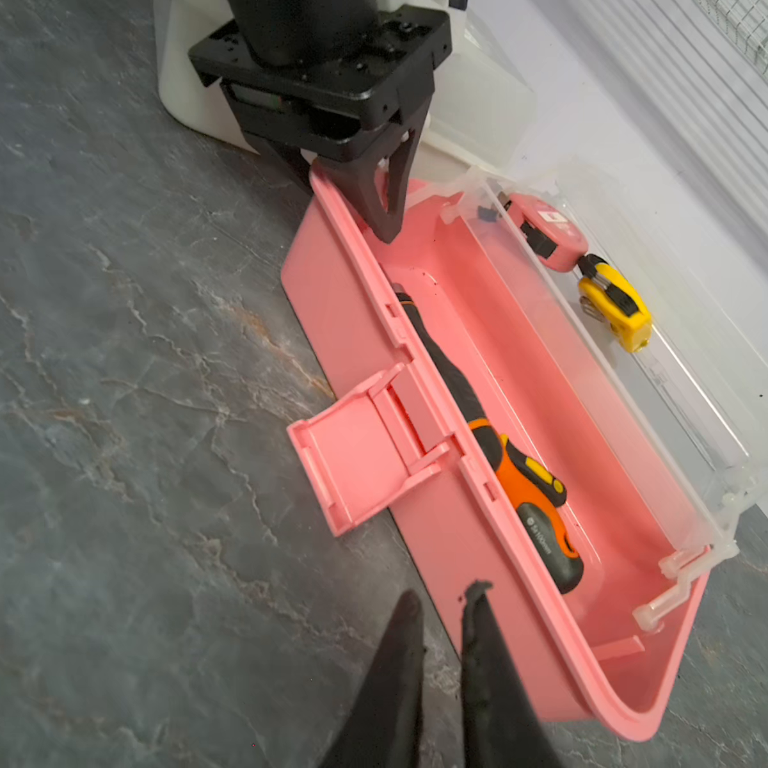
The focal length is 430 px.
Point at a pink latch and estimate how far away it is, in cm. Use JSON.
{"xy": [372, 446], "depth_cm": 19.1}
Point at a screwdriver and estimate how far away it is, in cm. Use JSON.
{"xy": [534, 491], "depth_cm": 24.0}
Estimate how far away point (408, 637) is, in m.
0.078
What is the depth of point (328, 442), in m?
0.193
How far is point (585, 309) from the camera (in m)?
0.296
